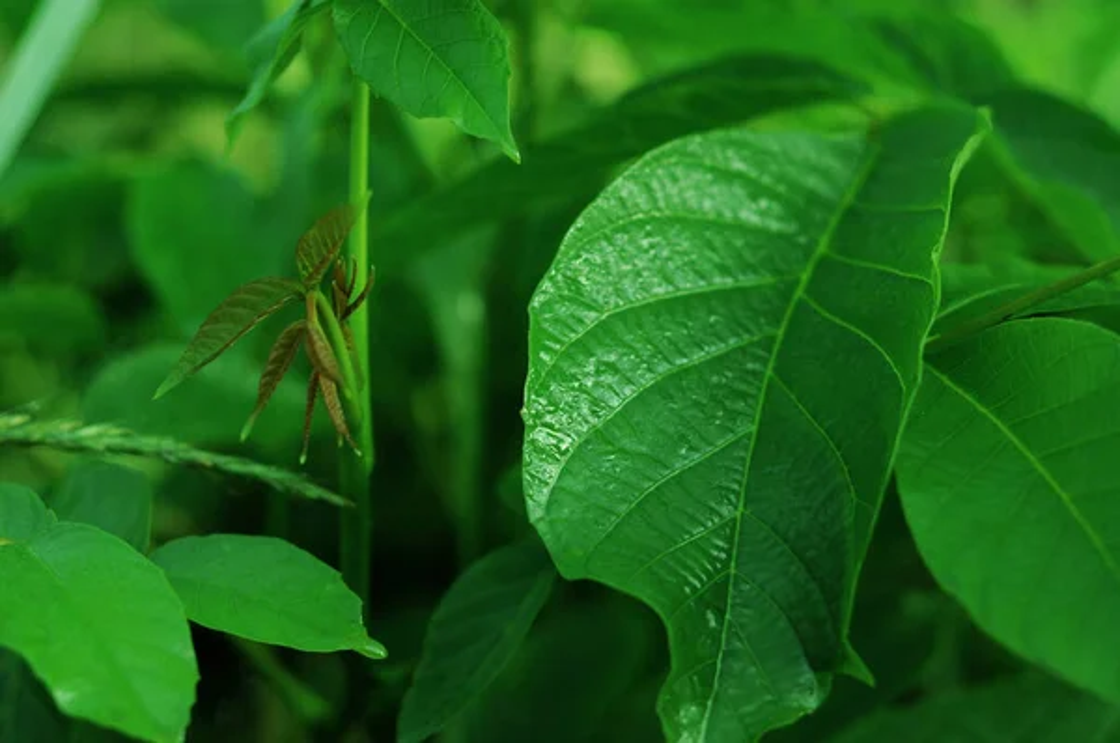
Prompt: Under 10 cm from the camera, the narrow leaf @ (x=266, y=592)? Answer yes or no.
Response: No.

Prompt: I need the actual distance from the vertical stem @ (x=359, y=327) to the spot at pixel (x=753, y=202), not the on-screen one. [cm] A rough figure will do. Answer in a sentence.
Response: The distance is about 8 cm.

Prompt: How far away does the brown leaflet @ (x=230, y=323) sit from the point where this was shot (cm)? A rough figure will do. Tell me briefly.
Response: Around 30 cm.

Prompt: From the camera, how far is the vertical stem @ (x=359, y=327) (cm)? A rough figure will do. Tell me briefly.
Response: Depth: 32 cm.

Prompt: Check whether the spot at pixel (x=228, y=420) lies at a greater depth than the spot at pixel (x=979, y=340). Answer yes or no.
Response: Yes.

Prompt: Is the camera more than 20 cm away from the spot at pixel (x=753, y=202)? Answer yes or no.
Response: Yes.

